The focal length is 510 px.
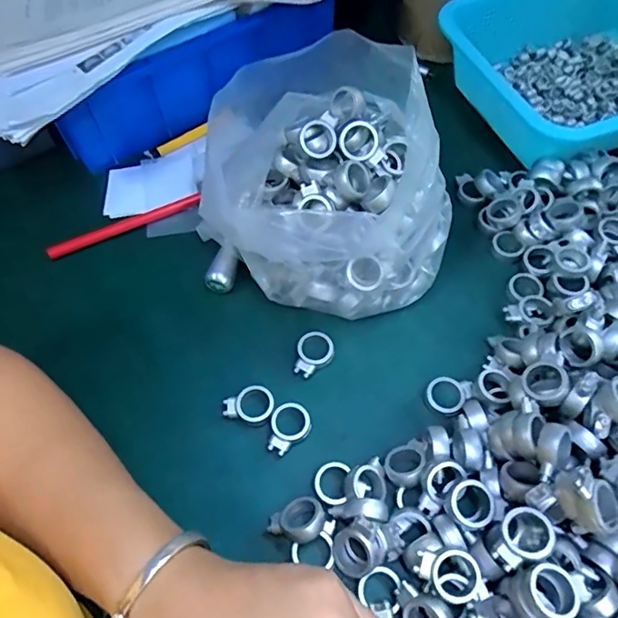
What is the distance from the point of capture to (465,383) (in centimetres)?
34.6

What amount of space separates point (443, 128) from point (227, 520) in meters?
0.442

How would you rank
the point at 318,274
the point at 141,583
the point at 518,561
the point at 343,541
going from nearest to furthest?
1. the point at 141,583
2. the point at 518,561
3. the point at 343,541
4. the point at 318,274

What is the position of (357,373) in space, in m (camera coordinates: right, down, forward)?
(0.035, 0.046, 0.365)

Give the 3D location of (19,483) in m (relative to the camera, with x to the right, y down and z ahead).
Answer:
(-0.143, 0.086, 0.253)

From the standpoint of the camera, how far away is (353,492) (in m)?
0.308

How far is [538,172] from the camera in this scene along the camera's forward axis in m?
0.409

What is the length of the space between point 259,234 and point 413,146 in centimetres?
11.5

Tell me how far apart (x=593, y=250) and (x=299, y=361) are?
232 mm

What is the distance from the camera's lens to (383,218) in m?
0.324

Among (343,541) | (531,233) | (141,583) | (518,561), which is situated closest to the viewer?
(141,583)

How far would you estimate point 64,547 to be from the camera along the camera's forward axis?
0.230 m

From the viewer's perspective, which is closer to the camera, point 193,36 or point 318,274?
point 318,274

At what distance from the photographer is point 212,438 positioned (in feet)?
1.134

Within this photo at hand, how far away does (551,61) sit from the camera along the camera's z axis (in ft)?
1.606

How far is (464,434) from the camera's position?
316mm

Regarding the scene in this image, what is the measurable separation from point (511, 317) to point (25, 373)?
1.025ft

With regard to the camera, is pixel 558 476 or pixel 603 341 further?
pixel 603 341

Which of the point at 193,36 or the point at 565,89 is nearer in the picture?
the point at 193,36

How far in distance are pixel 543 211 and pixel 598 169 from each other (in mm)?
56

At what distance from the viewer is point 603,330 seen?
326 mm

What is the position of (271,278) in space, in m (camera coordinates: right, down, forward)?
(-0.027, -0.022, 0.370)

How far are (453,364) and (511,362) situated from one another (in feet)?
0.125
